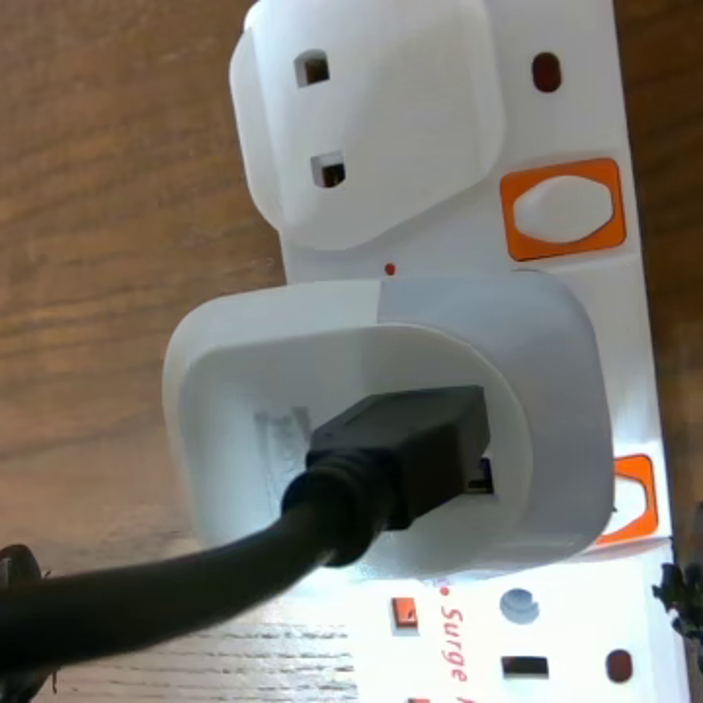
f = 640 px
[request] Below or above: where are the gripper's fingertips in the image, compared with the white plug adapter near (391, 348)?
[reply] In the image, the gripper's fingertips are below the white plug adapter near (391, 348).
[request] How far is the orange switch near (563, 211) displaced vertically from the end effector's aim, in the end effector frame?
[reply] Offset is 47 millimeters up.
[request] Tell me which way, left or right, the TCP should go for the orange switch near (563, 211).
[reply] That's right.
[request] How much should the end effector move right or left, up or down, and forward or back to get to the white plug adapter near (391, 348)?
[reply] Go 7 millimeters to the right, 34 millimeters up and 9 millimeters forward.
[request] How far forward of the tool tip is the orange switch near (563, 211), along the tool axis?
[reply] 37 millimeters or so.
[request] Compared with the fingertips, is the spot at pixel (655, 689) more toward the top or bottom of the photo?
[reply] The spot at pixel (655, 689) is nearer the bottom of the photo than the fingertips.
